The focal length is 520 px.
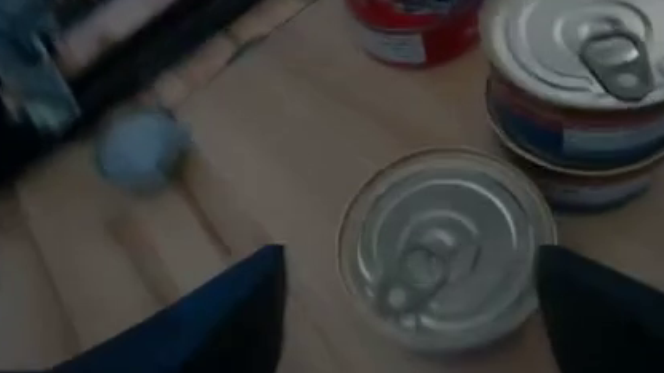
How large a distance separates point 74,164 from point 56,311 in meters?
0.166

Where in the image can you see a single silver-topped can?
(442,247)

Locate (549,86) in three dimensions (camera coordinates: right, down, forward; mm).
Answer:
(76, -35, 176)

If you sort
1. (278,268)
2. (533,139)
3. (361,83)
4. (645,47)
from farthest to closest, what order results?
(361,83), (533,139), (645,47), (278,268)

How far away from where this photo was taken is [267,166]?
0.300m

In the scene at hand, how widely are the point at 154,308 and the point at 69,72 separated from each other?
13.41 inches

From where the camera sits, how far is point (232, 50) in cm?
58.8

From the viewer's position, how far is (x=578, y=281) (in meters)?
0.086

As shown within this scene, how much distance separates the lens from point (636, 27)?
176mm

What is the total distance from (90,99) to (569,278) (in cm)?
59.6

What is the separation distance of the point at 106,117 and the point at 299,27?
33.5 cm

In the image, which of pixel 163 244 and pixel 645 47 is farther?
pixel 163 244

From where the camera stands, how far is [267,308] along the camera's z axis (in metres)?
0.090

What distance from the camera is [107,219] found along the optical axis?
51.7 centimetres

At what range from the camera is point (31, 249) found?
52.8 centimetres

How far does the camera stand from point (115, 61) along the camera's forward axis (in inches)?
24.24

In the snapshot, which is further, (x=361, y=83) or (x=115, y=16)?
(x=115, y=16)

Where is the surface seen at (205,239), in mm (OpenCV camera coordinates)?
(-112, 47, 469)
